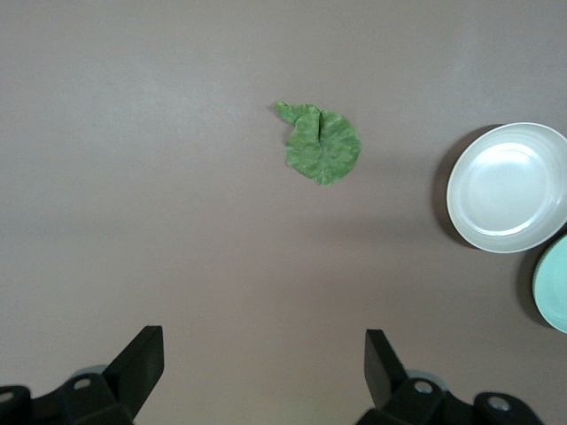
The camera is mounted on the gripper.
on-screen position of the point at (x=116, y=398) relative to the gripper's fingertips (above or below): below
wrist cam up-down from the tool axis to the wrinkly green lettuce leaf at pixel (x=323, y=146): up 5 inches
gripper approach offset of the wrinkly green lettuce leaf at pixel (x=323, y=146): 14 inches
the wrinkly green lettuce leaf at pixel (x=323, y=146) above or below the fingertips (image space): above
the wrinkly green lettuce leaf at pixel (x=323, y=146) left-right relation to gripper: right
